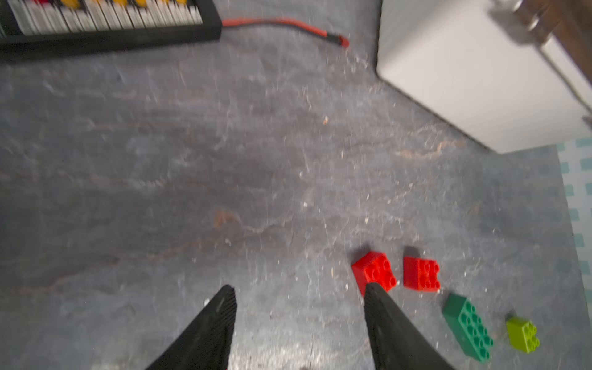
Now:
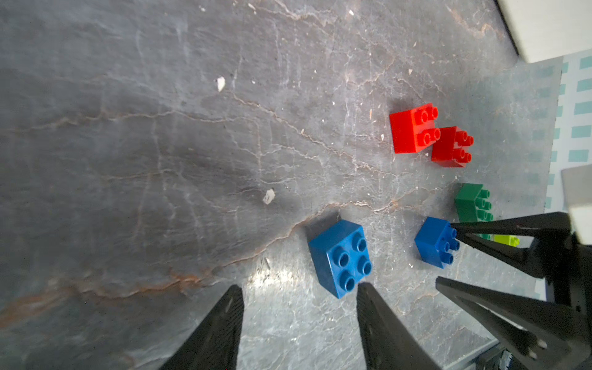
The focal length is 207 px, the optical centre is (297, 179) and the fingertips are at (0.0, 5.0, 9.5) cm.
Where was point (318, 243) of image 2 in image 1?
out of view
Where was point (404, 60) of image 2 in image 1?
[359, 215]
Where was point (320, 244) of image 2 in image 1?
out of view
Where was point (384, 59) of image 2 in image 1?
[339, 223]
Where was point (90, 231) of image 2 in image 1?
out of view
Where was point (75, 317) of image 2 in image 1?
out of view
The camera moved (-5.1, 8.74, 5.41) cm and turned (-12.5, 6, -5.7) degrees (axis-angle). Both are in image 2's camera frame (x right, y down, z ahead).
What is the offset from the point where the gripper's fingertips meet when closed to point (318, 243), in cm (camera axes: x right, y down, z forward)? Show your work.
In image 1: out of view, so can't triangulate
Depth ≈ 13.0 cm
Right of the camera ≈ 1.3 cm
Down from the camera ≈ 3.7 cm
Offset = (right, down, depth) - fingertips = (1.3, 3.7, 13.0) - (0.0, 5.0, 9.5) = (1.3, -1.3, 3.5) cm
Between the fingers? no
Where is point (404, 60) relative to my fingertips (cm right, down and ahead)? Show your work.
In image 1: (359, 215)
Lens distortion: small, but non-square pixels can throw off triangulation
Depth ≈ 17.8 cm
Right of the camera ≈ 9.2 cm
Down from the camera ≈ -9.6 cm
Offset = (right, down, depth) - fingertips = (9.2, -9.6, 17.8) - (0.0, 5.0, 9.5) = (9.2, -14.6, 8.3) cm
Between the fingers? no
